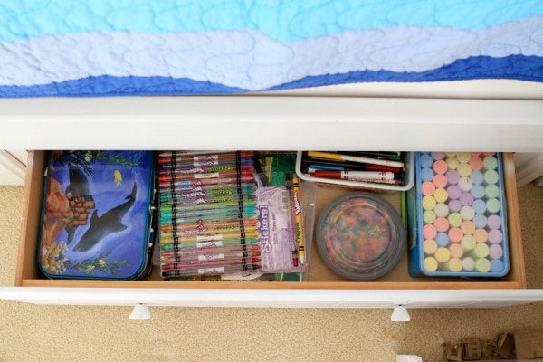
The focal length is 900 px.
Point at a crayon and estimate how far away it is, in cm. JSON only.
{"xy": [207, 244], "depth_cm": 152.0}
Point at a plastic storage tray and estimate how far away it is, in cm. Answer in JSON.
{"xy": [458, 215], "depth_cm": 152.3}
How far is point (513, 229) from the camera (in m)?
1.504
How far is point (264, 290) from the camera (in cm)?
140.4
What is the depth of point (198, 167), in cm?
154.0
